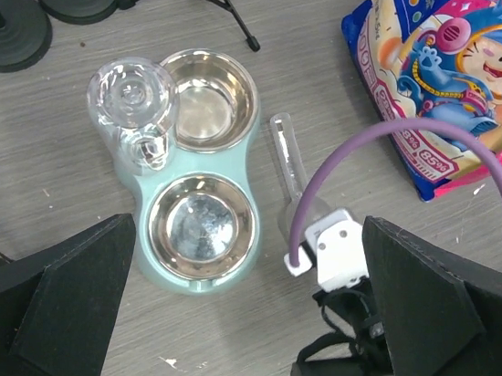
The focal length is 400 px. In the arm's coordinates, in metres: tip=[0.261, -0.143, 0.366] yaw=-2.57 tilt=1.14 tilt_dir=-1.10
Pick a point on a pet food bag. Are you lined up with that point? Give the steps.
Pet food bag: pixel (495, 45)
Going straight down, the gripper lands at: (191, 259)
Error right in the image ≈ 0.265 m
Error up in the image ≈ 0.191 m
Image right, in the arm's axes = (cos(yaw), sin(yaw)) = (cos(-2.57), sin(-2.57)) = (-0.841, -0.541)
Image up, in the arm's axes = (-sin(yaw), cos(yaw)) = (0.541, -0.841)
Move = error right × image right + error up × image up = 0.265 × (-0.841, -0.541) + 0.191 × (0.541, -0.841) = (-0.120, -0.304) m
Target = tip + move = (0.261, -0.143) + (-0.120, -0.304) = (0.141, -0.447) m
Length of the move = √((-0.120)² + (-0.304)²) = 0.327 m
Lined up (within 0.02 m)? 0.327 ≥ 0.02, so no
